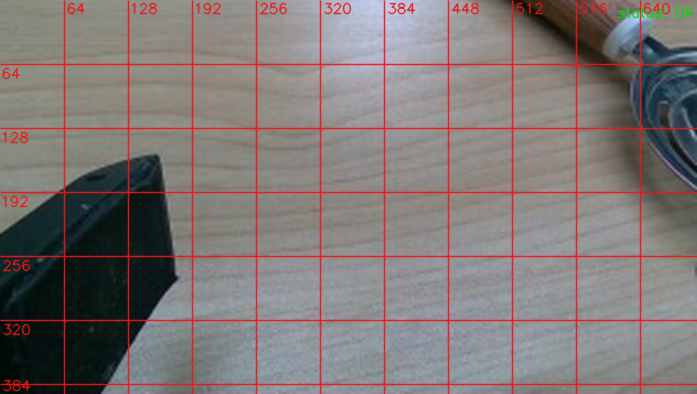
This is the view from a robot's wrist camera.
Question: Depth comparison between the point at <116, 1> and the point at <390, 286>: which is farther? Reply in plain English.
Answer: Farther: the point at <116, 1>

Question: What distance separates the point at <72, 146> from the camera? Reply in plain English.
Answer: Estimated at 0.138 metres.

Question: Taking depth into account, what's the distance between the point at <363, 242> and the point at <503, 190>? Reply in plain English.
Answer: I get 0.042 metres.

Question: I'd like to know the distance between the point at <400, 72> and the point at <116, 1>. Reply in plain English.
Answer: Roughly 0.094 metres in a straight line.

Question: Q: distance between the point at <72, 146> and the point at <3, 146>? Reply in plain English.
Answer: That's roughly 0.016 metres.

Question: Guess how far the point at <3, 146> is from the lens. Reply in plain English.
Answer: The depth is 0.137 metres.

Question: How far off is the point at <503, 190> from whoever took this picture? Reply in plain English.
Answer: The camera is 0.142 metres from the point at <503, 190>.

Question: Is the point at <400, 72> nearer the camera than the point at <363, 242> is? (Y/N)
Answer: N.

